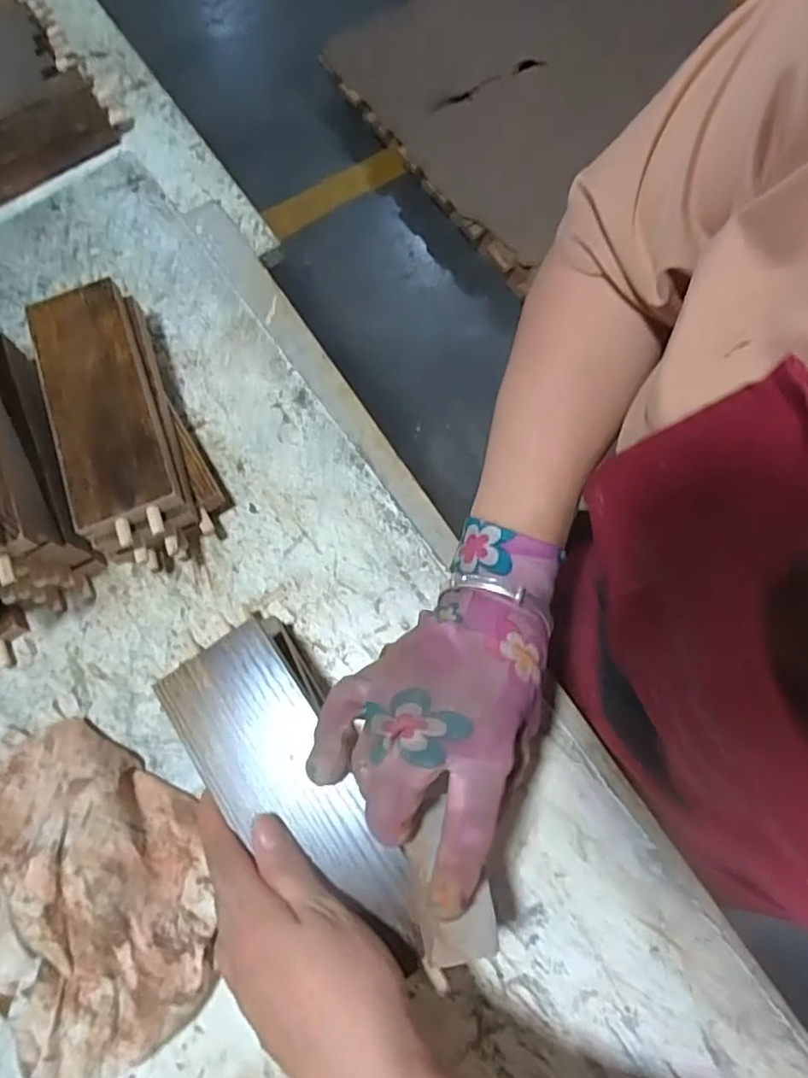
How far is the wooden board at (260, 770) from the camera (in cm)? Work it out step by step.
Opposite edges: (237, 628), (413, 950)
Physical span ≈ 18.5 cm
Apparent span = √((413 - 237)² + (950 - 628)²) = 367 px
Focal length ≈ 620 px
Distance from the camera = focal length × physical span / apparent span = 620 × 18.5 / 367 = 31.3 cm
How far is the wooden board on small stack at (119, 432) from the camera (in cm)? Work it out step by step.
Opposite edges: (83, 286), (146, 547)
Physical span ≈ 18.1 cm
Apparent span = √((146 - 83)² + (547 - 286)²) = 268 px
Distance from the camera = focal length × physical span / apparent span = 620 × 18.1 / 268 = 41.9 cm
